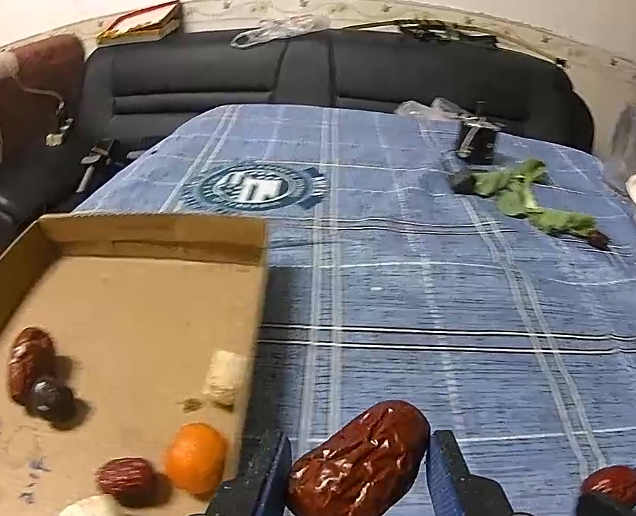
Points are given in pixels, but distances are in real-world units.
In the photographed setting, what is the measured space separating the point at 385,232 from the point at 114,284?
231mm

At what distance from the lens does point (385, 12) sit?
1.376 meters

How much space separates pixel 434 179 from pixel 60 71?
162.2cm

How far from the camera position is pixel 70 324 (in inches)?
10.22

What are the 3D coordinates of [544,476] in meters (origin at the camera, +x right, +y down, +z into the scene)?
(0.119, 0.112, 0.185)

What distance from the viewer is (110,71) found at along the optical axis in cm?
137.3

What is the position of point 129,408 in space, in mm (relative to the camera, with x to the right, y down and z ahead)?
(-104, 77, 210)

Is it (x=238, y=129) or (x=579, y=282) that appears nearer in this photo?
(x=579, y=282)

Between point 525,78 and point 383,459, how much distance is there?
4.760ft

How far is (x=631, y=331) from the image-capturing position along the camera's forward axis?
28.7 cm

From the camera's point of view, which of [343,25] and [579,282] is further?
[343,25]

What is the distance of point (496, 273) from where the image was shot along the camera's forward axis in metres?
0.332

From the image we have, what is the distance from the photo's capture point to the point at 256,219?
30.9cm

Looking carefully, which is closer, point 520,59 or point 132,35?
point 520,59

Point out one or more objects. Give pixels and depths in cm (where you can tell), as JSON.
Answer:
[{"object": "big wrinkled red date", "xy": [358, 471], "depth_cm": 9.4}, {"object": "blue plaid cloth", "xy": [503, 312], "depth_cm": 29.9}, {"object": "dark round fruit", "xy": [50, 399], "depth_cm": 18.9}, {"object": "cardboard tray", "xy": [248, 305]}]

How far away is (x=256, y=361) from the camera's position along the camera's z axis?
25.2 centimetres

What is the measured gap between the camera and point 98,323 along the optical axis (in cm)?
26.3

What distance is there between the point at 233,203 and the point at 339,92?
1016mm
